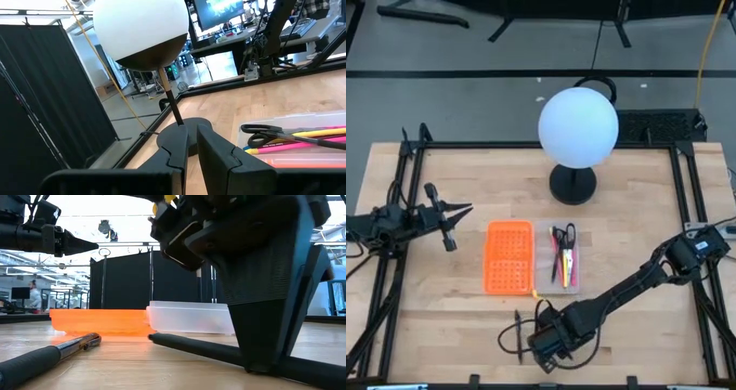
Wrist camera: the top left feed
1. Exercise: find the lateral displacement from the fingertips to the pink pen at (297, 146). (Unit: cm) Digits only. Use signs: + is right.
21.7
2. fingers to the yellow pencil at (310, 132) how far
(Unit: cm) Digits only.
33.1
3. What's the image-vertical offset of the pink pen at (297, 146) from the gripper's line in the wrist camera? (Unit: cm) Digits only. Use signs: + is up.
-13.5
4. After a 8 cm push forward along its pointing axis, is the end effector still shy of the pink pen at (297, 146)? Write 1 for yes and 0 for no.
1
